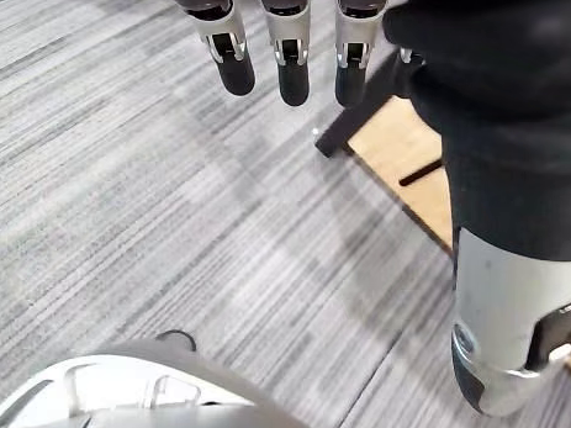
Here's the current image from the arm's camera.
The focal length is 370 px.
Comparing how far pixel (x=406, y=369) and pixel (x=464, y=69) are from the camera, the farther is pixel (x=406, y=369).
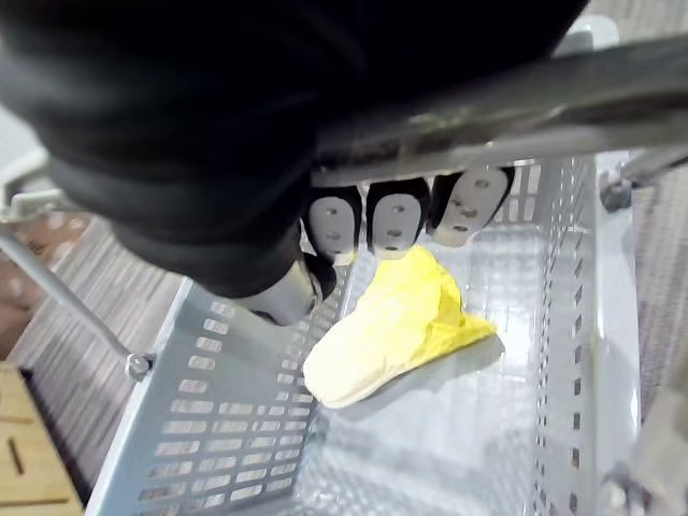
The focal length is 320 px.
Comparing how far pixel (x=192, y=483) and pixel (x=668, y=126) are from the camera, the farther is pixel (x=192, y=483).
